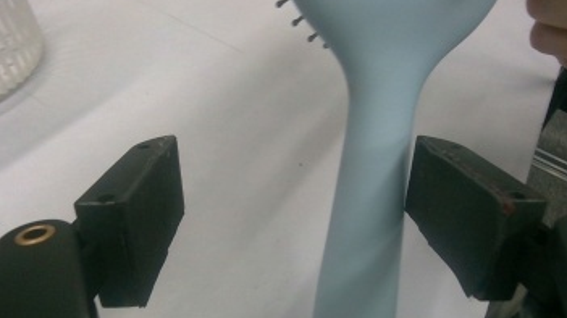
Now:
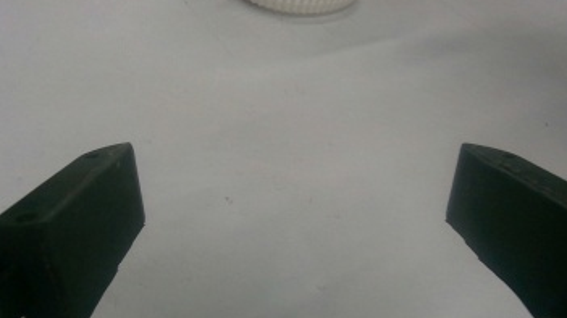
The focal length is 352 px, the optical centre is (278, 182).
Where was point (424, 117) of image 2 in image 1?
hidden
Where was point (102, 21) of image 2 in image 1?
out of view
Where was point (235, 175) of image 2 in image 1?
out of view
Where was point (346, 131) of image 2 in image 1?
hidden
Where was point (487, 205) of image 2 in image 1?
on the gripper
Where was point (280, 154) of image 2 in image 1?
out of view
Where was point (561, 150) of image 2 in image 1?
[320, 195]
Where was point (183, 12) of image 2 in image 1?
out of view
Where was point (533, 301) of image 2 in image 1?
on the gripper
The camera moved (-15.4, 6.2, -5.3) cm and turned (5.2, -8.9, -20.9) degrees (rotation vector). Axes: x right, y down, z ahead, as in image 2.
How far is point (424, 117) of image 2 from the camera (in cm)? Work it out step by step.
Match in image 1: hidden, so can't triangulate
Depth by eye ≈ 24.1 cm
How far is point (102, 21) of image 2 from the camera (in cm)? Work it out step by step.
Match in image 1: out of view, so can't triangulate
Depth by eye ≈ 24.0 cm
